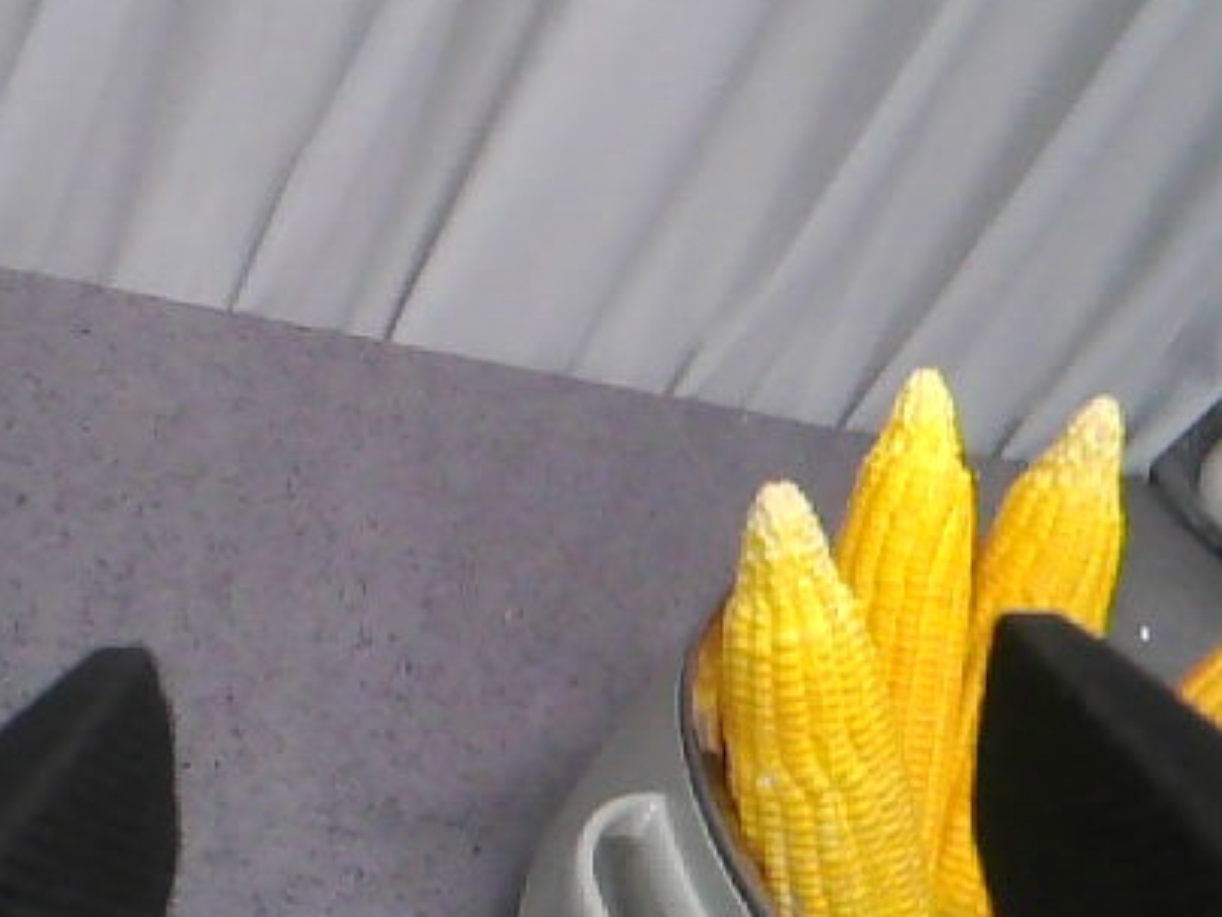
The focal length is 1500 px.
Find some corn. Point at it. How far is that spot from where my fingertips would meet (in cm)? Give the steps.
Where the fingertips would meet: pixel (569, 724), depth ≈ 12.0 cm
Corn: pixel (827, 821), depth ≈ 37.7 cm
Ahead = object depth - fingertip depth = 37.7 - 12.0 = 25.7 cm
Right of the fingertips ≈ 6.5 cm
Down from the fingertips ≈ 8.8 cm
Straight-line distance = √(ahead² + right² + down²) = √(25.7² + 6.5² + 8.8²) = 27.9 cm
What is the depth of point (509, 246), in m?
0.769
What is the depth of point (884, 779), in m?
0.382
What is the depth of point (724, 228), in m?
0.822
